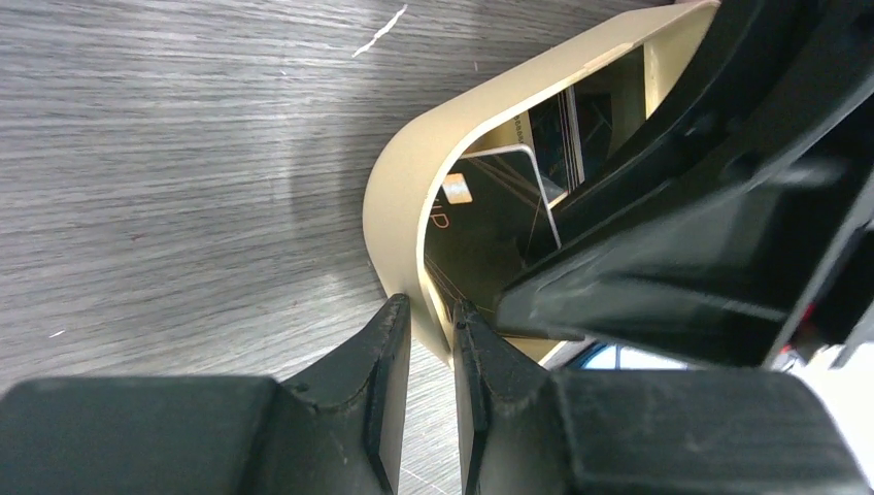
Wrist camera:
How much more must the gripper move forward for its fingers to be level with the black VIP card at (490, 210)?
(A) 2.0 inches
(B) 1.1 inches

B

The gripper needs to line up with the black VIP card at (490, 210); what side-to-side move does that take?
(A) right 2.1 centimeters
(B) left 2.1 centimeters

A

